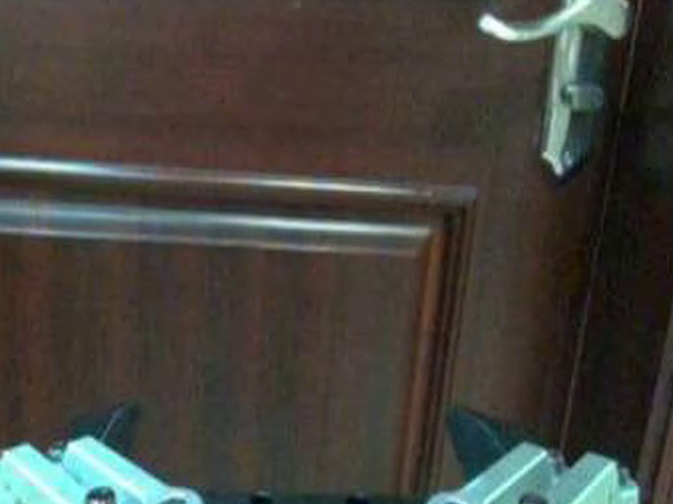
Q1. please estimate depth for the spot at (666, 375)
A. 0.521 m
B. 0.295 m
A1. A.

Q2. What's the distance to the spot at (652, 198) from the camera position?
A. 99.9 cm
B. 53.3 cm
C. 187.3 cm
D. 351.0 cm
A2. B.

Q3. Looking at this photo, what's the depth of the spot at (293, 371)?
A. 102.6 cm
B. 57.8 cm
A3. B.

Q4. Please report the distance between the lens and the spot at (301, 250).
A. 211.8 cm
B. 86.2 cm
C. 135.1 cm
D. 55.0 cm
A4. D.

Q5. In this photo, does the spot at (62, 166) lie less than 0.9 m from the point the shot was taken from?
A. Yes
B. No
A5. A.

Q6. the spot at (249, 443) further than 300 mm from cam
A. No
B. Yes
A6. B.

